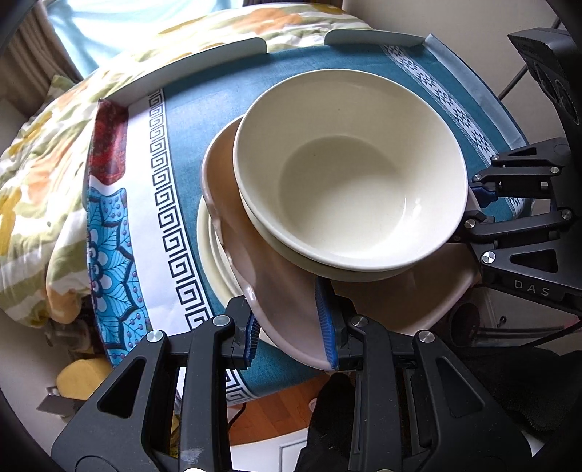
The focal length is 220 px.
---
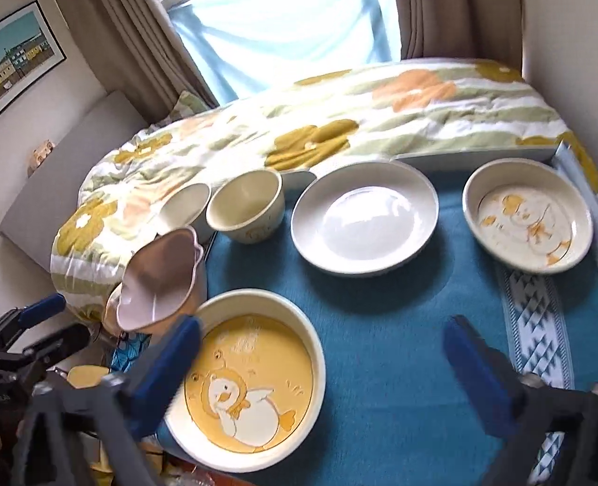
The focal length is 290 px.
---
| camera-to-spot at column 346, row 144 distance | 76.0 centimetres. |
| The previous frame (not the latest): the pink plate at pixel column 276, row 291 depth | 10.8 centimetres. |
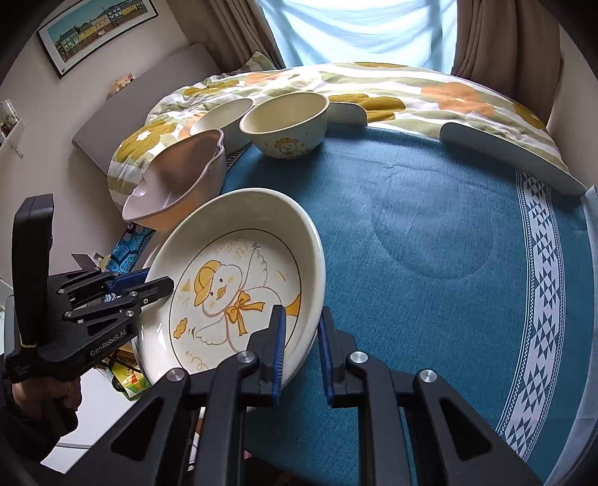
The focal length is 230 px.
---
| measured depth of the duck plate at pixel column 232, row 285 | 16.5 centimetres. |
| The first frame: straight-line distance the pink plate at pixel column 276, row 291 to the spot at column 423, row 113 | 13.1 centimetres. |
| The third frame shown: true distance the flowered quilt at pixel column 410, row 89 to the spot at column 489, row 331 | 85.3 centimetres. |
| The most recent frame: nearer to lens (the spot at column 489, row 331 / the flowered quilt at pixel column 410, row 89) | The spot at column 489, row 331. |
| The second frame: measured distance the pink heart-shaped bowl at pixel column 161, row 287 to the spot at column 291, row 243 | 21.7 centimetres. |
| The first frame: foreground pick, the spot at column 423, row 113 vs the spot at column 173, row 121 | The spot at column 423, row 113. |
